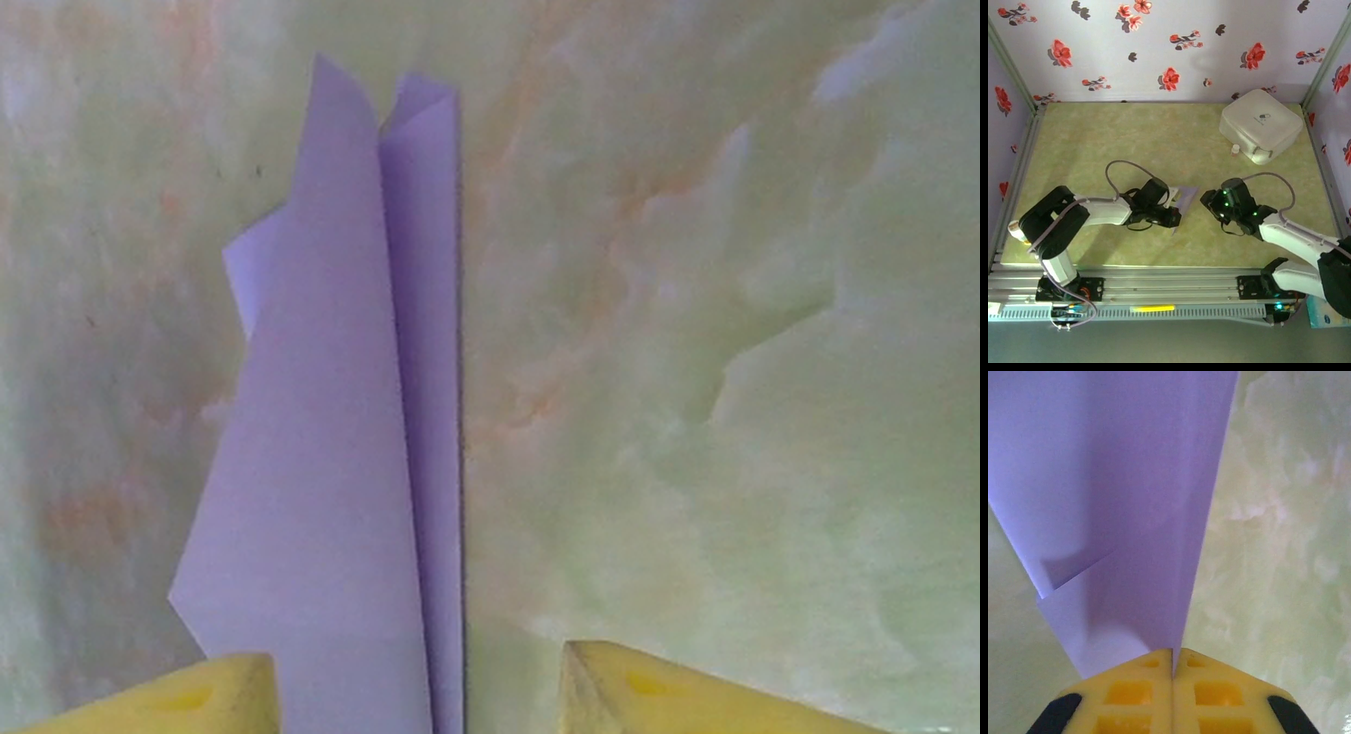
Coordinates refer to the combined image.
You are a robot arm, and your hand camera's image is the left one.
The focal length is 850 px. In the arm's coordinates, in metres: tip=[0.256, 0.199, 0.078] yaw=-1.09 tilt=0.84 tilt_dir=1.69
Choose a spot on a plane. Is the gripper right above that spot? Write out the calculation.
Plane: at (342, 484)
Going straight down, the gripper lands at: (708, 523)
Error right in the image: about -0.070 m
Error up in the image: about -0.004 m
Image right, in the arm's axes = (cos(yaw), sin(yaw)) = (cos(-1.09), sin(-1.09)) = (0.462, -0.887)
Image up, in the arm's axes = (-sin(yaw), cos(yaw)) = (0.887, 0.462)
Move = error right * image right + error up * image up = -0.070 * (0.462, -0.887) + (-0.004) * (0.887, 0.462) = (-0.036, 0.060) m
Target = tip + move = (0.256, 0.199) + (-0.036, 0.060) = (0.220, 0.259) m
Length of the move = sqrt((-0.036)^2 + 0.060^2) = 0.070 m
Lined up (within 0.02 m)? 0.070 >= 0.02, so no
